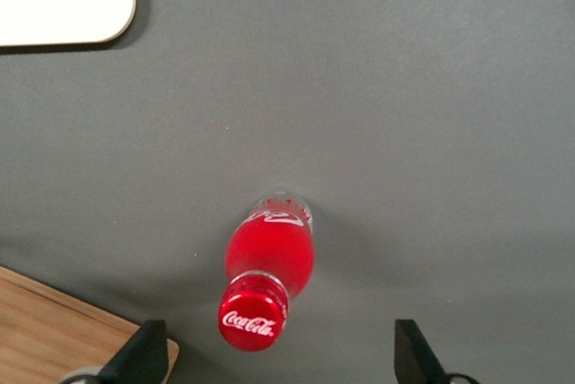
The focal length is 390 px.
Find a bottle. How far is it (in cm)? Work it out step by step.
Location: (270, 249)
Edges: (227, 251), (302, 289)
Apparent span = sqrt((302 - 227)^2 + (289 - 251)^2) = 84 px
True span: about 4.8 cm
Depth = focal length * true span / apparent span = 390 * 4.8 / 84 = 22.3 cm
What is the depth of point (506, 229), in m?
0.346
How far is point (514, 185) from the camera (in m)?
0.339
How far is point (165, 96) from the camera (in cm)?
32.3
